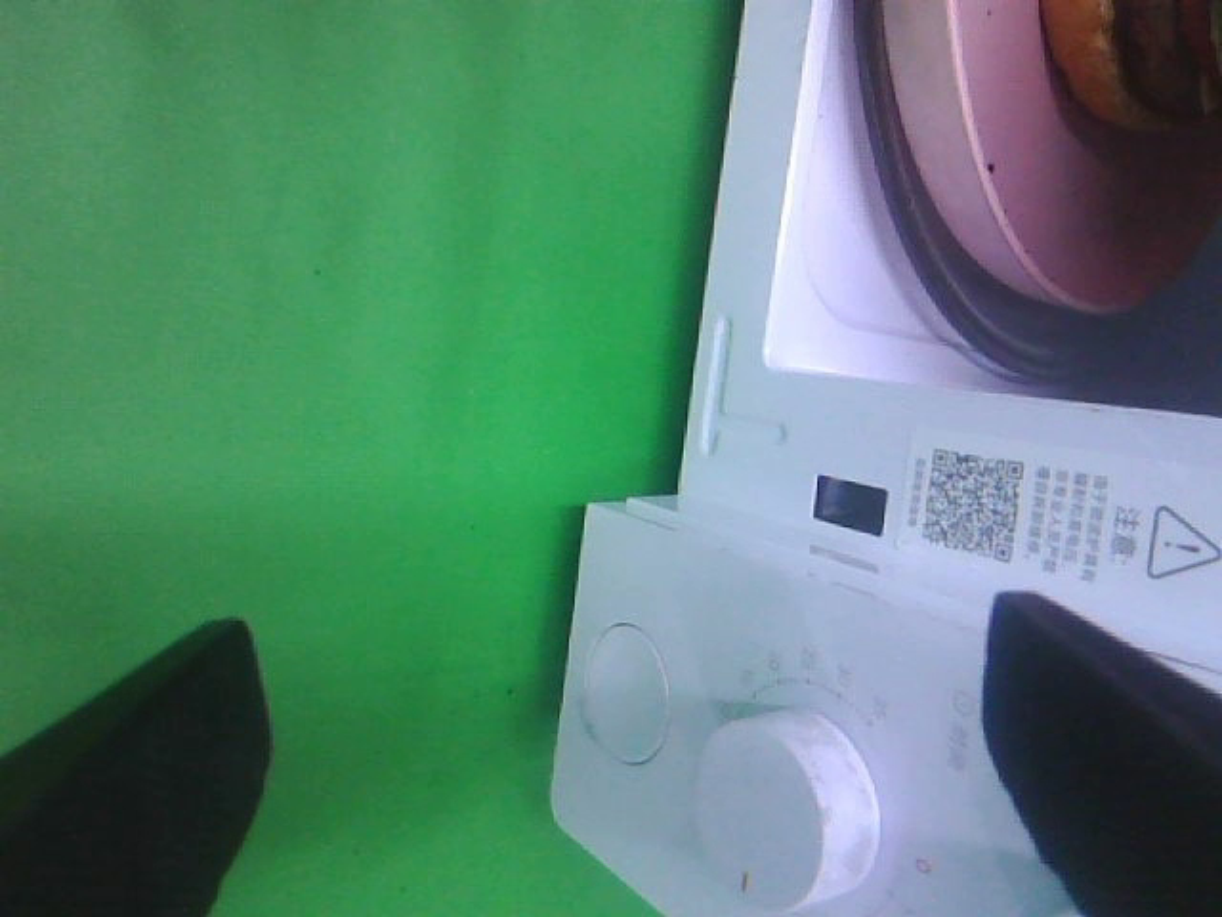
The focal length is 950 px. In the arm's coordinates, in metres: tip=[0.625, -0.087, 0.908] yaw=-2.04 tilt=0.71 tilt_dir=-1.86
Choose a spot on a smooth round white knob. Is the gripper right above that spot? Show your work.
Smooth round white knob: pixel (787, 803)
Where the gripper would land: (213, 444)
Gap right in the image ≈ 0.059 m
Gap up in the image ≈ -0.055 m
Image right, in the arm's axes = (cos(yaw), sin(yaw)) = (cos(-2.04), sin(-2.04)) = (-0.452, -0.892)
Image up, in the arm's axes = (-sin(yaw), cos(yaw)) = (0.892, -0.452)
Move = gap right * image right + gap up * image up = 0.059 * (-0.452, -0.892) + (-0.055) * (0.892, -0.452) = (-0.076, -0.028) m
Target = tip + move = (0.625, -0.087) + (-0.076, -0.028) = (0.549, -0.115) m
Length of the move = sqrt((-0.076)^2 + (-0.028)^2) = 0.081 m
Lined up (within 0.02 m)? 0.081 >= 0.02, so no
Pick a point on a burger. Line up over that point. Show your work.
Burger: pixel (1135, 58)
Where the gripper would land: (213, 444)
Gap right in the image ≈ 0.250 m
Gap up in the image ≈ 0.098 m
Image right, in the arm's axes = (cos(yaw), sin(yaw)) = (cos(-2.04), sin(-2.04)) = (-0.452, -0.892)
Image up, in the arm's axes = (-sin(yaw), cos(yaw)) = (0.892, -0.452)
Move = gap right * image right + gap up * image up = 0.250 * (-0.452, -0.892) + 0.098 * (0.892, -0.452) = (-0.026, -0.267) m
Target = tip + move = (0.625, -0.087) + (-0.026, -0.267) = (0.599, -0.354) m
Length of the move = sqrt((-0.026)^2 + (-0.267)^2) = 0.268 m
Already lined up (within 0.02 m)? 0.268 >= 0.02, so no
